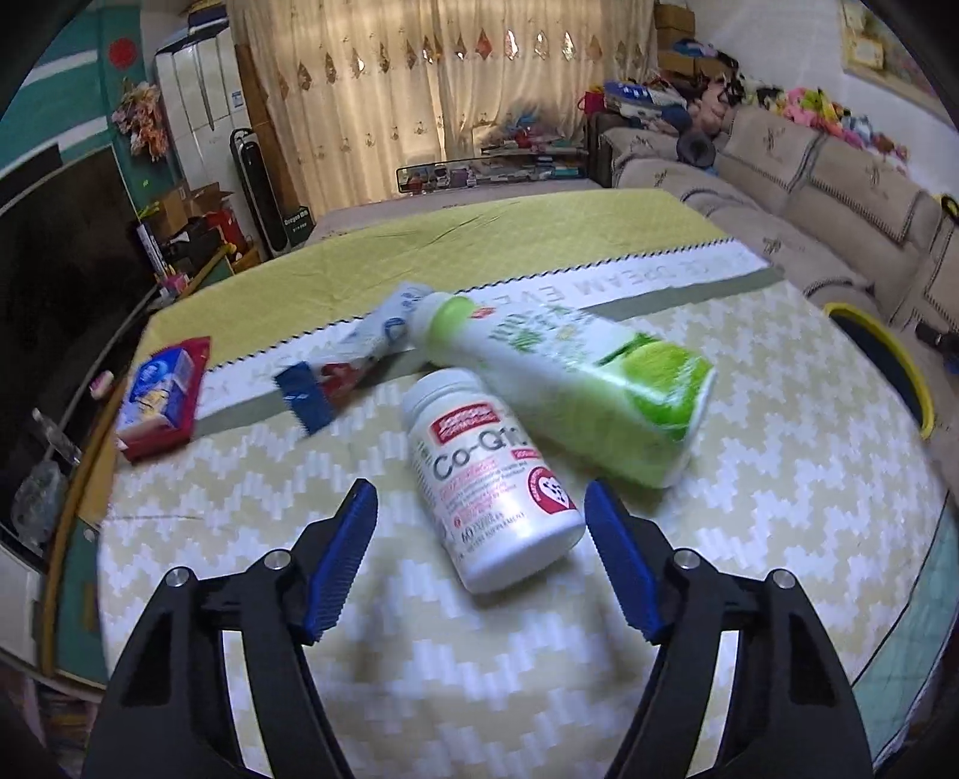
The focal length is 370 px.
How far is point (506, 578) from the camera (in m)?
0.110
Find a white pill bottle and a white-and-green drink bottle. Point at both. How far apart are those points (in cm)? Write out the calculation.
White pill bottle: pixel (504, 518), depth ≈ 10.4 cm
White-and-green drink bottle: pixel (621, 396), depth ≈ 12.1 cm
Difference across the image ≈ 5.6 cm
Depth difference = 12.1 - 10.4 = 1.7 cm
Straight-line distance = √(difference across the image² + depth difference²) = √(5.6² + 1.7²) = 5.9 cm
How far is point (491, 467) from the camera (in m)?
0.115
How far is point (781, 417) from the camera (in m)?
0.157
